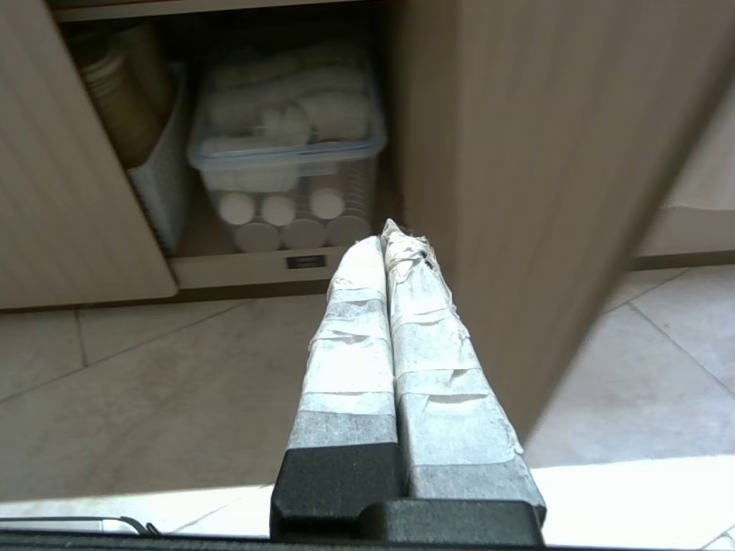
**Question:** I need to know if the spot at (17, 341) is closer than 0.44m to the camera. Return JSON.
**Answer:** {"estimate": false}

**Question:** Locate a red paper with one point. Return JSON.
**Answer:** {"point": null}

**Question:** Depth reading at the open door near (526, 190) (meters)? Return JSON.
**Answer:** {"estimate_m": 0.361}

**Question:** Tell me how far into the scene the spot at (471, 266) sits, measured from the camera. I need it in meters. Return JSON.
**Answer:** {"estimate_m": 0.508}

